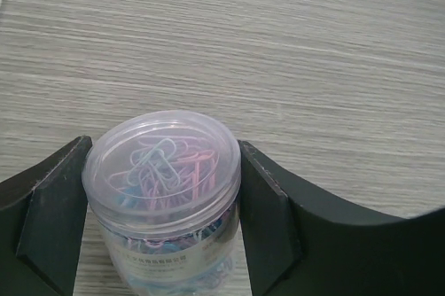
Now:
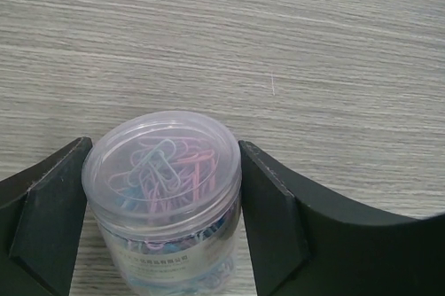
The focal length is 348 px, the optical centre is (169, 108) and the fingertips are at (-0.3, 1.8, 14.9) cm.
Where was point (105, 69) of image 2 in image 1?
[120, 96]
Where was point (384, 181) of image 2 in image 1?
[390, 204]
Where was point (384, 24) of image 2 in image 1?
[385, 52]
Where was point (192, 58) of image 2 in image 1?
[202, 86]
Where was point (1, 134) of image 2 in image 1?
[24, 156]
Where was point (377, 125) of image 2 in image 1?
[381, 149]
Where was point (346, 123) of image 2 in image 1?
[351, 148]
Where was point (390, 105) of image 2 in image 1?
[394, 130]
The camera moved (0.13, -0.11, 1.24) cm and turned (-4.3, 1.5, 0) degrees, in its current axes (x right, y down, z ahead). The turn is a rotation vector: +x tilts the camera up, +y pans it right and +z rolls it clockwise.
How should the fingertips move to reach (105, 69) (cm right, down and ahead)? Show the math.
In image 1: (120, 96)
Lens distortion: small
Corrected for the turn = (120, 96) rotated by (4.3, -1.5, 0) degrees = (110, 70)
Shift in x = 110 - 105 = 5 px, too small to triangulate
Depth by eye ≈ 20.4 cm
Right of the camera = (x - centre x) * depth / focal length = (105 - 169) * 20.4 / 348 = -3.8 cm
Down from the camera = (y - centre y) * depth / focal length = (69 - 108) * 20.4 / 348 = -2.3 cm
From the fingertips = (right, down, depth) - fingertips = (-3.8, -2.3, 20.4) - (-0.3, 1.8, 14.9) = (-3.5, -4.1, 5.5) cm
Is that point where the fingertips would close? no
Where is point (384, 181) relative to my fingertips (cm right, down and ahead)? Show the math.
In image 1: (390, 204)
Lens distortion: small
Corrected for the turn = (390, 204) rotated by (4.3, -1.5, 0) degrees = (374, 175)
Shift in x = 374 - 384 = -10 px
Pixels from centre = 374 - 169 = 205 px
Depth = (focal length * move right - pixels from centre * move ahead) / shift = (348 * 0.13 - 205 * 1.24) / (-10) = (45.24 - 254.2) / (-10) = -208.96 / (-10) = 20.9 cm
Right of the camera = (x - centre x) * depth / focal length = (384 - 169) * 20.9 / 348 = 12.9 cm
Down from the camera = (y - centre y) * depth / focal length = (181 - 108) * 20.9 / 348 = 4.4 cm
From the fingertips = (right, down, depth) - fingertips = (12.9, 4.4, 20.9) - (-0.3, 1.8, 14.9) = (13.2, 2.6, 6.0) cm
Is that point where the fingertips would close? no
